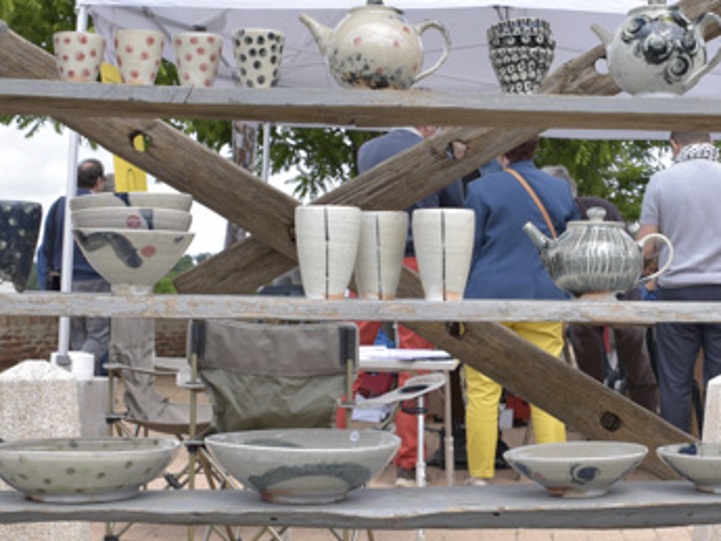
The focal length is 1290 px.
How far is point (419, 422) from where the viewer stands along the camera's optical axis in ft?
19.7

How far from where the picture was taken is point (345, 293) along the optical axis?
9.15 ft

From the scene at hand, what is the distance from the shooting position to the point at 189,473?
534cm

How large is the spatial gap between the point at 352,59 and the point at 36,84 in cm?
62

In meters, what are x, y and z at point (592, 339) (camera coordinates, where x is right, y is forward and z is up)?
(1.36, 7.48, -0.40)

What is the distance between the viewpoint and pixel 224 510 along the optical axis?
2.63m

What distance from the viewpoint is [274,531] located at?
4.72 m

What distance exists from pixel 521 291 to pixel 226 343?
129 cm

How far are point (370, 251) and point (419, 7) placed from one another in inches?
131

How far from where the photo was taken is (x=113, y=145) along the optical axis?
339 cm

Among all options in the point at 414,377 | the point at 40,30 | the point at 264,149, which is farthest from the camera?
the point at 40,30

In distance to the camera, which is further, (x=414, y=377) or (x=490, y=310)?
(x=414, y=377)

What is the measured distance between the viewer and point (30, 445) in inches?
121

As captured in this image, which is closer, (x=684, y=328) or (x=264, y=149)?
(x=684, y=328)

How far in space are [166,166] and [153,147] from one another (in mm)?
101

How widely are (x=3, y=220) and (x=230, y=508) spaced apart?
2.54ft

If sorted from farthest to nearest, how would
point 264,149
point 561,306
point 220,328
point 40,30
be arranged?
1. point 40,30
2. point 264,149
3. point 220,328
4. point 561,306

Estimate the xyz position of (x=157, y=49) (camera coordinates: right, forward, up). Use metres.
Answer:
(-0.43, 2.84, 0.47)

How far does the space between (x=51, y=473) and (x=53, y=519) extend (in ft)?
0.30

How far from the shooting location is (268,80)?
2.80 m

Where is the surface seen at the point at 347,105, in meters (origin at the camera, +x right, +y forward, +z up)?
(-0.02, 2.63, 0.33)

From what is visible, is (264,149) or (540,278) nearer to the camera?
(540,278)

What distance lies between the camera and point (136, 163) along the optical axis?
132 inches
